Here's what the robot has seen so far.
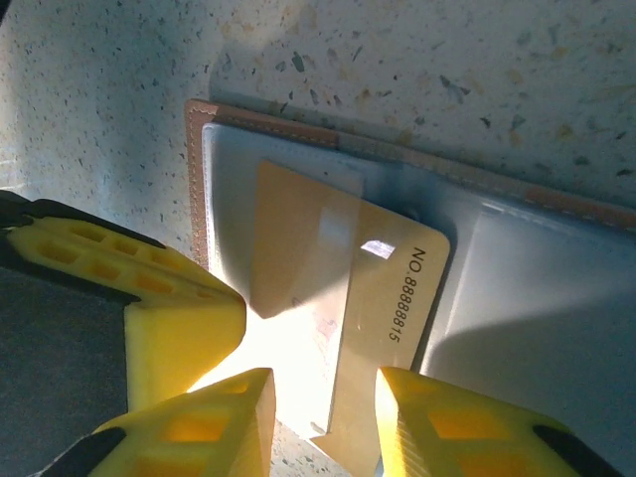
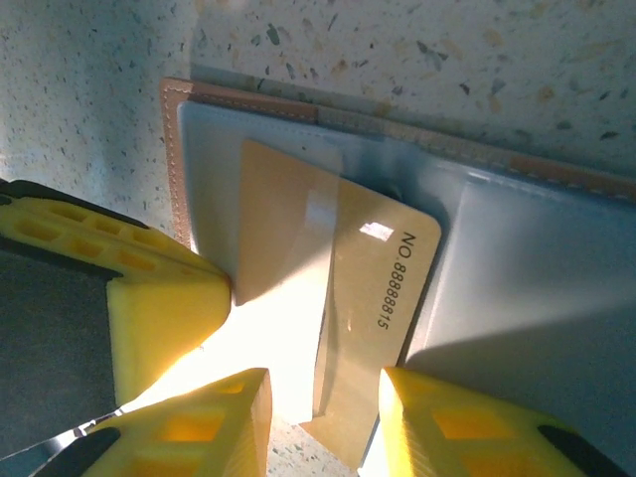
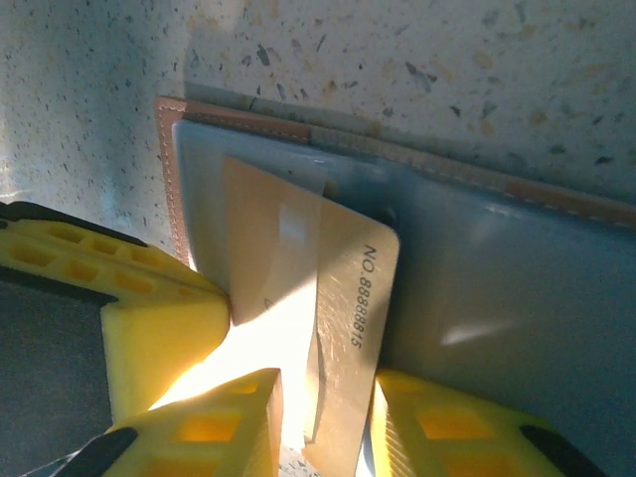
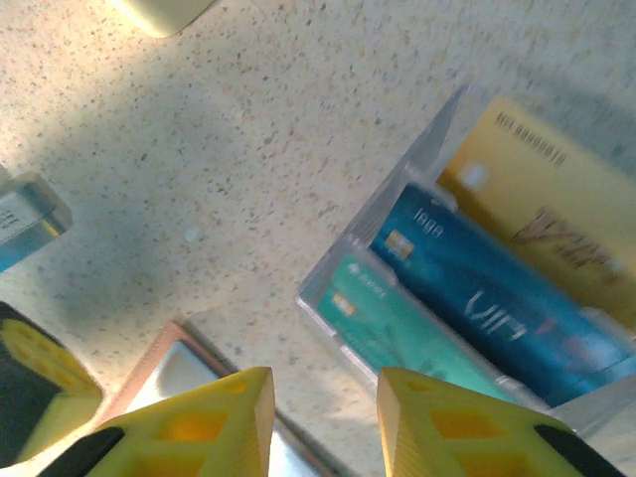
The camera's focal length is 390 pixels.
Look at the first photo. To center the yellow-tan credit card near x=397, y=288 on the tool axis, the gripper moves 1.7 cm right and 2.1 cm up.
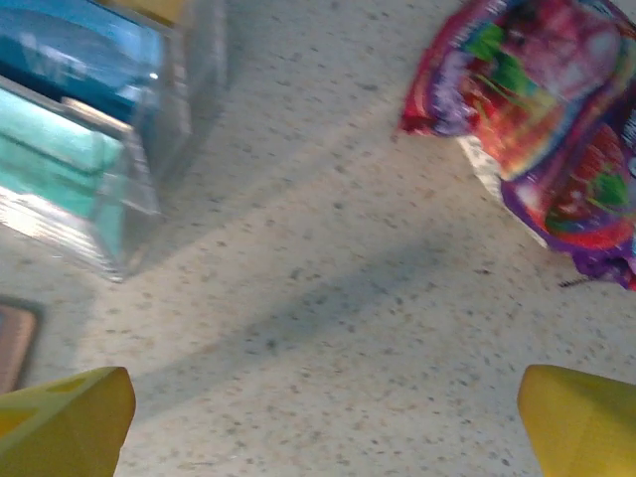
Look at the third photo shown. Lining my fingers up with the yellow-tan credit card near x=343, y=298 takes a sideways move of 0.4 cm right.
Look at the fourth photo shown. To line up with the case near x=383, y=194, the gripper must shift right.
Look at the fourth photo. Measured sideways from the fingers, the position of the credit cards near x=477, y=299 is 5.6 cm right.
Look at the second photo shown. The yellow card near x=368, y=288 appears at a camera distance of 9.1 cm.
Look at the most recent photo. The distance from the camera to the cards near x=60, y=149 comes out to 13.2 cm.
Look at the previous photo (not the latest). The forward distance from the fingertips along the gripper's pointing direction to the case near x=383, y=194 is 7.0 cm.
